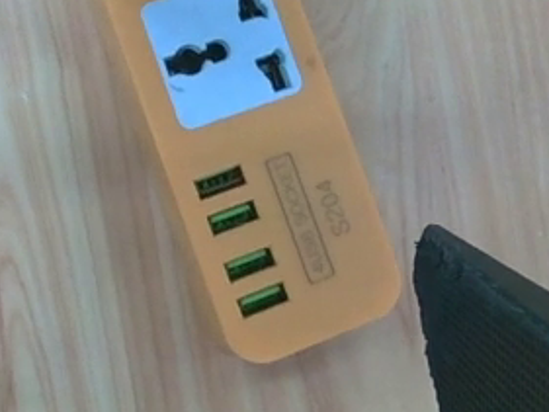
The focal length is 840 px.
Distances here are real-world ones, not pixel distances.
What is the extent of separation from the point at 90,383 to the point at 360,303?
0.077m

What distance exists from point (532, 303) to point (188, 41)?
0.122 metres

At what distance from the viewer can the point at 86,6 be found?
234 mm

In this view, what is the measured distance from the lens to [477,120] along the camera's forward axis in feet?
0.859

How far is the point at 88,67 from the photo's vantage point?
0.769 feet

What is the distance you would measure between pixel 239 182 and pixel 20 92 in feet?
0.229

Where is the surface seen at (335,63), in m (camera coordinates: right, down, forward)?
(0.018, -0.043, 0.251)

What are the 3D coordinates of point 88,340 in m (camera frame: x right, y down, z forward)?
(-0.052, 0.037, 0.233)

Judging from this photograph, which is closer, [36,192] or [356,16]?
[36,192]

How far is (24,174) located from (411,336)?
0.399 ft

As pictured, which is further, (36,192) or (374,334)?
(374,334)

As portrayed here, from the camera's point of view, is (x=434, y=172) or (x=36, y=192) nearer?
(x=36, y=192)

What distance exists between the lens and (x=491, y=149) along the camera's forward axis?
26.3 cm

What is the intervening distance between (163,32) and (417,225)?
0.100 metres

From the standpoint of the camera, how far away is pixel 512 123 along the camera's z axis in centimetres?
26.5

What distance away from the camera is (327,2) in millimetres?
251

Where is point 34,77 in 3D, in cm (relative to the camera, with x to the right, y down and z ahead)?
(-6.8, -3.6, 23.1)

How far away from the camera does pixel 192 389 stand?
0.240 m

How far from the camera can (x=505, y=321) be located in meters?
0.109

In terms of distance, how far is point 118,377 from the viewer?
0.770 feet
